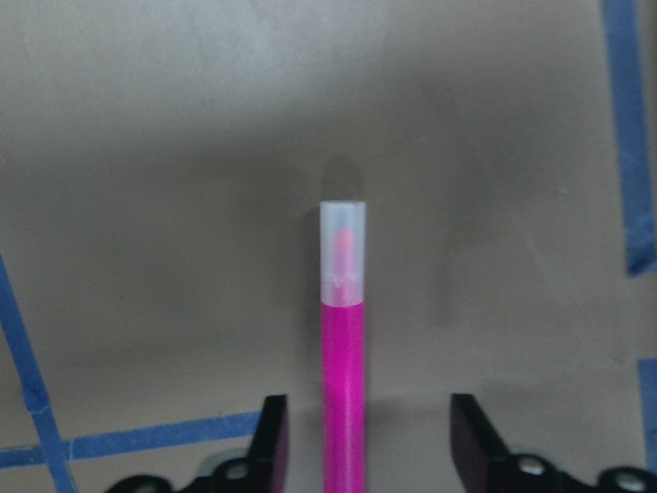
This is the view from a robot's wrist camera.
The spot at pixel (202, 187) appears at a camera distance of 17.7 centimeters.
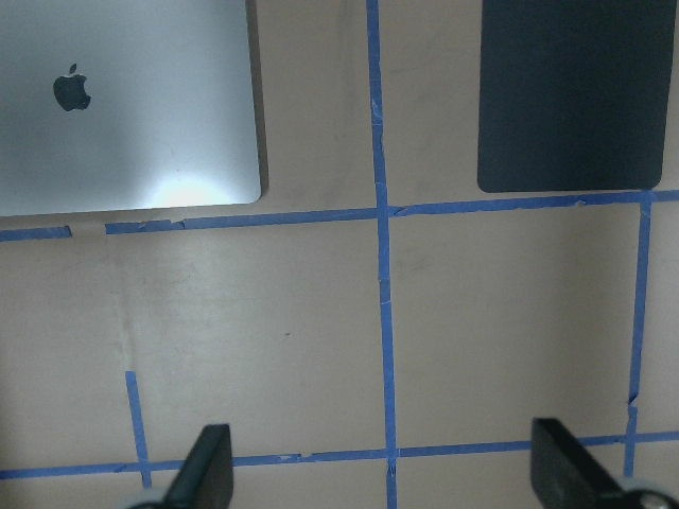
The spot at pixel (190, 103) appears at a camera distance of 41.5 centimeters.
